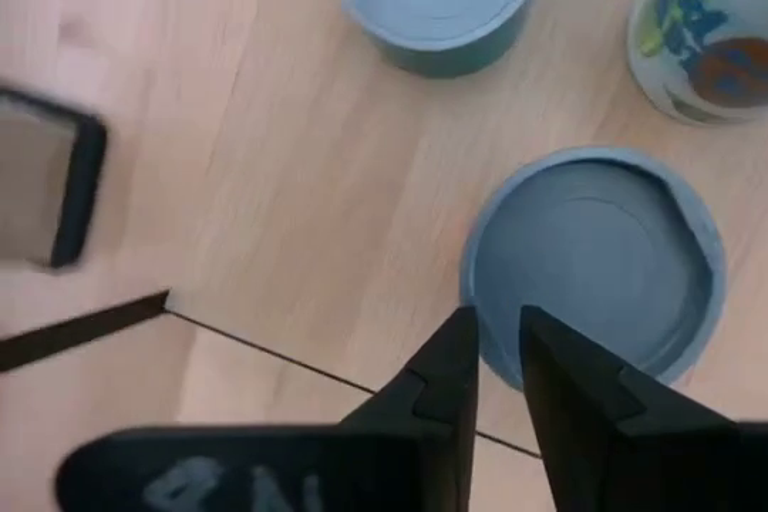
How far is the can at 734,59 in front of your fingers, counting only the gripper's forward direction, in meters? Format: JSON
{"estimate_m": 0.037}
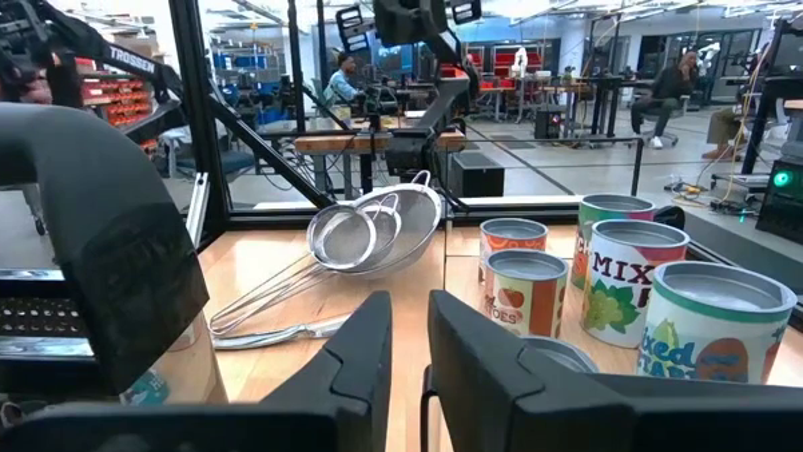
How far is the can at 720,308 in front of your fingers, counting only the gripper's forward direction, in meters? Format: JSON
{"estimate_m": 0.098}
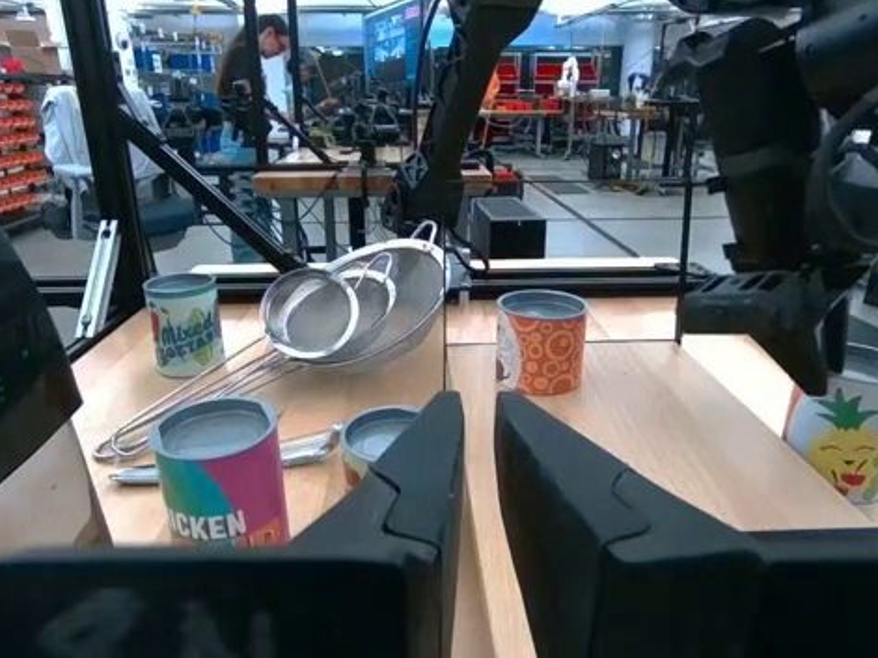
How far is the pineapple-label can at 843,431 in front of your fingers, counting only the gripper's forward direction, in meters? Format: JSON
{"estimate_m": 0.230}
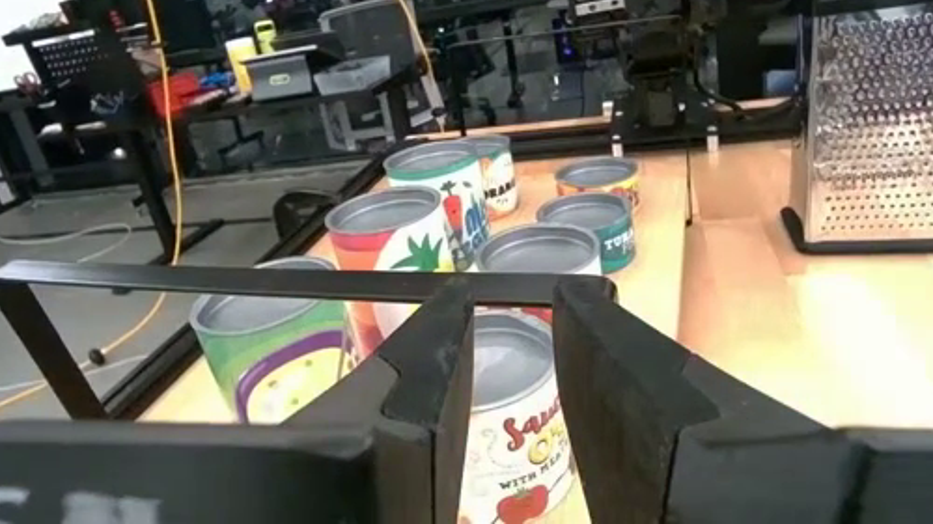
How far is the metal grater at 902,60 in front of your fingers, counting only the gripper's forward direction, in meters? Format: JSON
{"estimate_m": 0.310}
